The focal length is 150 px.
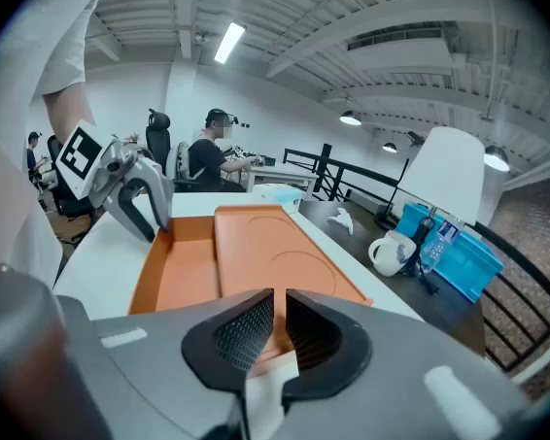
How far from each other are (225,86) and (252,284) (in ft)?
13.18

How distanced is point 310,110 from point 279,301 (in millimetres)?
4653

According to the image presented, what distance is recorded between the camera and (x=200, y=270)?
0.726ft

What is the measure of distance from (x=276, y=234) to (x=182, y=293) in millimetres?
166

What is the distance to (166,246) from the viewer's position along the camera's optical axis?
0.743 ft

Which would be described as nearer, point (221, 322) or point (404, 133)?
point (221, 322)

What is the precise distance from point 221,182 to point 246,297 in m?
1.30

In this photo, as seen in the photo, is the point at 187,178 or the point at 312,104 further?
the point at 312,104

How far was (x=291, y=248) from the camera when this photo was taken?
20.8cm

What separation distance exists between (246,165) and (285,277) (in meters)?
1.19

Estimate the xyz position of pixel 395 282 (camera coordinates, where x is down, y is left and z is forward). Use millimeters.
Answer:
(146, -280, 269)

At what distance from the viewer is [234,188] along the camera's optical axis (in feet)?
4.39

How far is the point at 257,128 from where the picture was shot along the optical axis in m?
3.24

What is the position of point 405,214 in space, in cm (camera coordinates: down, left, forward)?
(-2.1, -47.7, 42.9)

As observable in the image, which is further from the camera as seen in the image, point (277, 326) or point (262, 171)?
point (262, 171)

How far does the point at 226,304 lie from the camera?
82mm

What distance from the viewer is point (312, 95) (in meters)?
3.26

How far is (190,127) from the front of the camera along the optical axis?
2676mm

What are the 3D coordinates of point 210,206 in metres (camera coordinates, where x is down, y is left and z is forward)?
(-0.044, 0.207, 0.449)

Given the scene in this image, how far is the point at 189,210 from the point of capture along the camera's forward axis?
1.325ft

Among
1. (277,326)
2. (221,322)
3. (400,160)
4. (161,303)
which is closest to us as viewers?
(221,322)

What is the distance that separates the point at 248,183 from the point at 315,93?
13.081ft

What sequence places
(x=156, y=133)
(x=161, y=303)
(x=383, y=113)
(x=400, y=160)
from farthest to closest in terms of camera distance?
(x=400, y=160) > (x=383, y=113) > (x=156, y=133) > (x=161, y=303)
